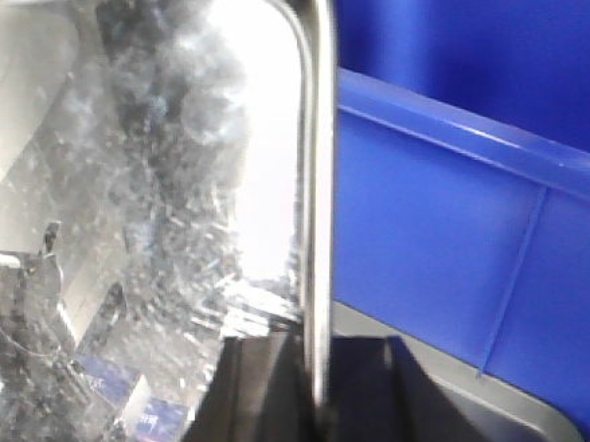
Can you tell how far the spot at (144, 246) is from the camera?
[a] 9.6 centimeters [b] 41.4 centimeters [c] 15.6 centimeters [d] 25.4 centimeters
[c] 15.6 centimeters
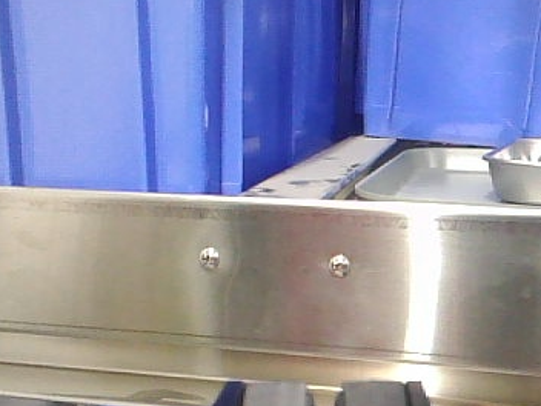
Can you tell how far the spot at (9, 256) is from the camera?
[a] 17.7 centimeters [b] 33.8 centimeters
[b] 33.8 centimeters
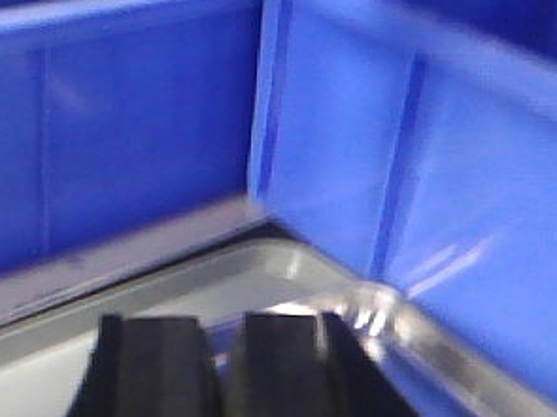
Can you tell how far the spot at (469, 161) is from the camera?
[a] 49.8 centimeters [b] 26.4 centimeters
[a] 49.8 centimeters
